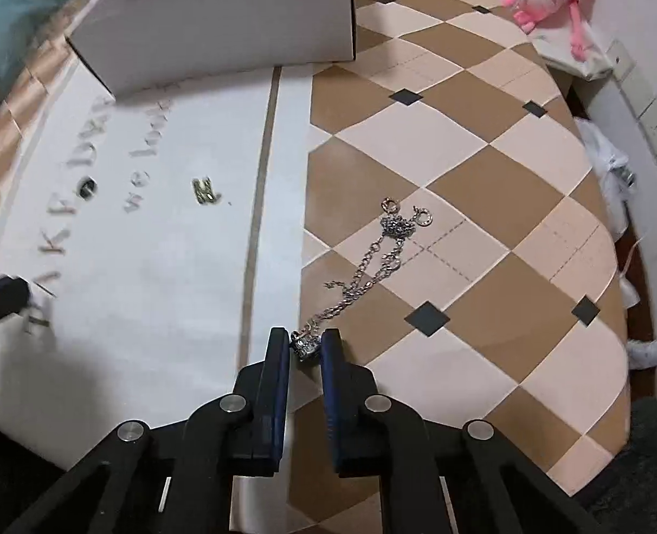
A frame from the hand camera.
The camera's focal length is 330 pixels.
farther item, pixel column 231, row 321 vs pixel column 343, row 449 = pixel column 231, row 321
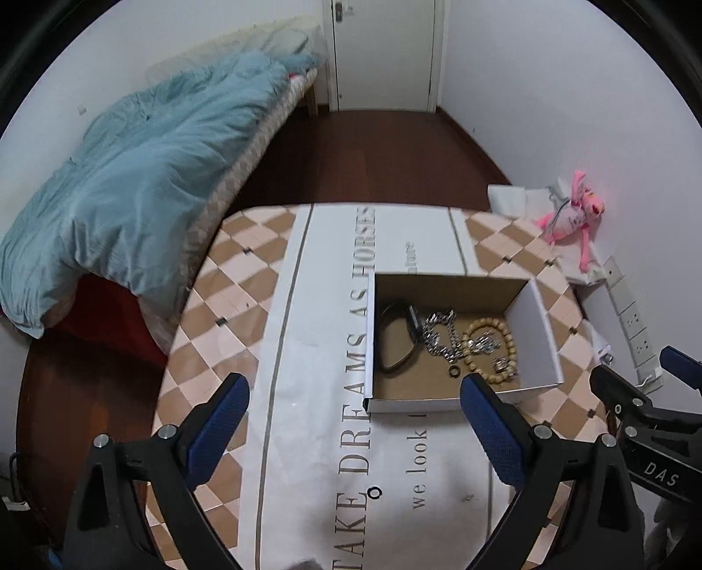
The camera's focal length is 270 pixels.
farther item, pixel column 486, row 490 vs pixel column 330, row 304 = pixel column 330, row 304
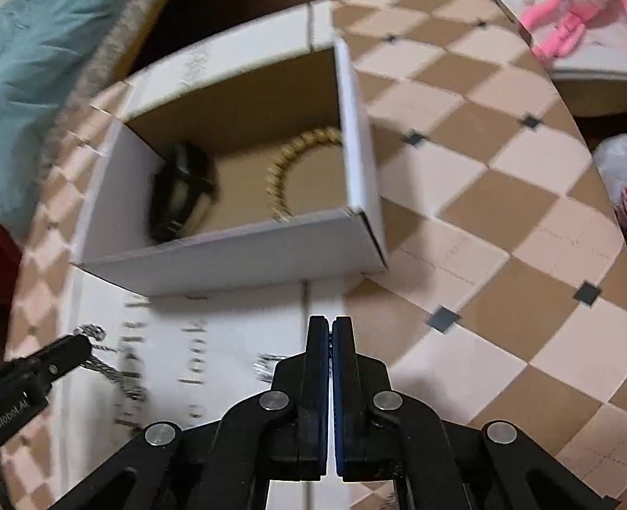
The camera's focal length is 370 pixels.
farther item, pixel column 268, row 219 vs pixel column 516, row 337 = pixel column 268, row 219
